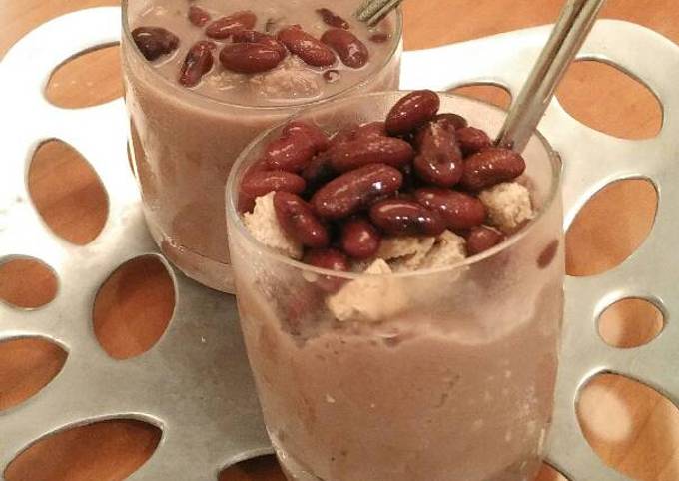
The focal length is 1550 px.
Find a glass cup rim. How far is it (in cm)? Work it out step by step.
Position in the image: (353, 275)
Endpoints: (228, 210), (557, 192)
Size in pixels = sqrt((557 - 228)^2 + (210 - 192)^2) = 329 px
Real size ≈ 6.8 cm
Distance from the camera = focal length * real size / size in pixels = 1550 * 6.8 / 329 = 32.0 cm
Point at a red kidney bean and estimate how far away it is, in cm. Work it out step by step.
Position in the image: (355, 190)
Endpoints: (314, 208), (399, 172)
Size in pixels = sqrt((399 - 314)^2 + (208 - 172)^2) = 92 px
Real size ≈ 1.8 cm
Distance from the camera = focal length * real size / size in pixels = 1550 * 1.8 / 92 = 30.3 cm
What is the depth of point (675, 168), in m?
0.42
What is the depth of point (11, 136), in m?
0.44
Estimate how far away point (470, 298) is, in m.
0.30
